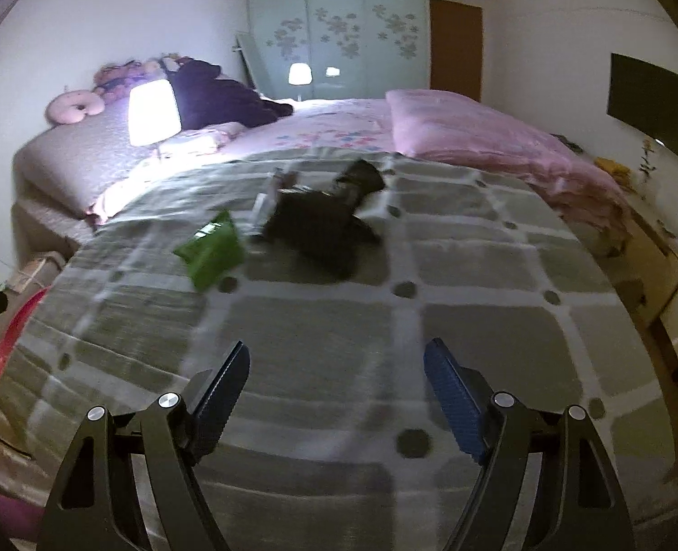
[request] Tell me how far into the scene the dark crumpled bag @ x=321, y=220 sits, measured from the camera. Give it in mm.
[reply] about 180 millimetres
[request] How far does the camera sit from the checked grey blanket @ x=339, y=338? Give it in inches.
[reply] about 6.2 inches
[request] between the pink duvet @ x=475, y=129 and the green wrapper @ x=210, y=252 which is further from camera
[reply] the pink duvet
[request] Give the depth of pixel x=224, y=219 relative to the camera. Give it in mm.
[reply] about 219 millimetres
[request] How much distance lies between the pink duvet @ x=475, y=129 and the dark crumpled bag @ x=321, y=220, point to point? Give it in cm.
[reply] about 82.5 centimetres
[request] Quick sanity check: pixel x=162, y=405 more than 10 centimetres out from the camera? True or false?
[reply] false
